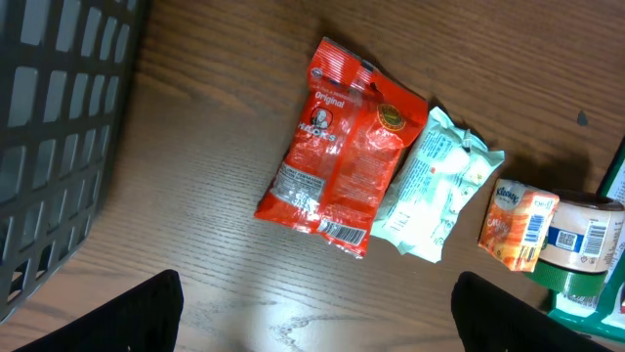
Rotate the picture 90 degrees clockwise: which edge, top or bottom, is the pale green packet at pixel (447, 169) now closer to?
Answer: Bottom
Would turning the camera left swing it toward or away from the pale green packet at pixel (447, 169)?
Answer: Away from
